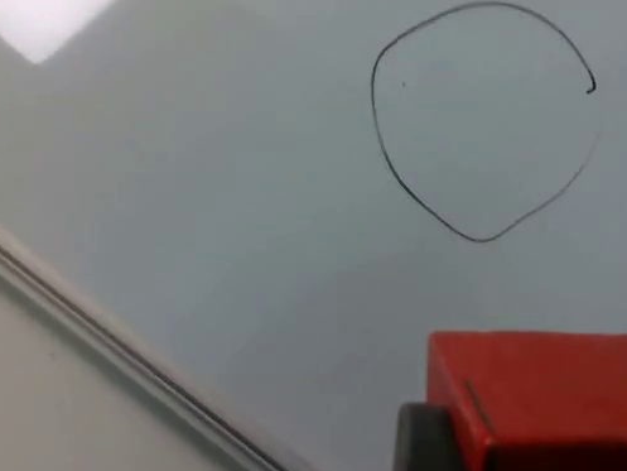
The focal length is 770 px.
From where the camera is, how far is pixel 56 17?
1.340 ft

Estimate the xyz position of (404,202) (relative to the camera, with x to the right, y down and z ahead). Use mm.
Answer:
(42, -15, 359)

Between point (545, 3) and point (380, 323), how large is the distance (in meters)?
0.19

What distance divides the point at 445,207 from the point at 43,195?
0.19 meters

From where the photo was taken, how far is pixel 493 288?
34.2 cm

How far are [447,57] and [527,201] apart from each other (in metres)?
0.09

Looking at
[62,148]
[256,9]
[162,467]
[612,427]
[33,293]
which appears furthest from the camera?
[256,9]

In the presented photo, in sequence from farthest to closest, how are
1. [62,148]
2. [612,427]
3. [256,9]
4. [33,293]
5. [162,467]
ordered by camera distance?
[256,9] → [62,148] → [33,293] → [162,467] → [612,427]

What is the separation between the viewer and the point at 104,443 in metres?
0.33

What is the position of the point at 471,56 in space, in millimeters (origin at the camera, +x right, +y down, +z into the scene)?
(79, -90, 388)

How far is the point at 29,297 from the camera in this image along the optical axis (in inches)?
13.88

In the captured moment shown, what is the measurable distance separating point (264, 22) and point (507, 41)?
0.12 meters

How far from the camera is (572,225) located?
352mm

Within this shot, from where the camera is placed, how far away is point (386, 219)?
14.03 inches

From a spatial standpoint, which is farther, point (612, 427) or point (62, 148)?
point (62, 148)

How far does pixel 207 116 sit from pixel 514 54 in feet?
0.51

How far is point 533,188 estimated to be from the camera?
359 millimetres

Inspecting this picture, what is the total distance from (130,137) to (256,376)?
0.14m

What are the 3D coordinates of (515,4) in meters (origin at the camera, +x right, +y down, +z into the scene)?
(0.103, -0.118, 0.399)

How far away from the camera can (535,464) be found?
0.337 ft

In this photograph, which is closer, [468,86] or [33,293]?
[33,293]

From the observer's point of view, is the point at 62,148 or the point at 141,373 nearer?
the point at 141,373

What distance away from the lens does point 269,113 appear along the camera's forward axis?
380 millimetres
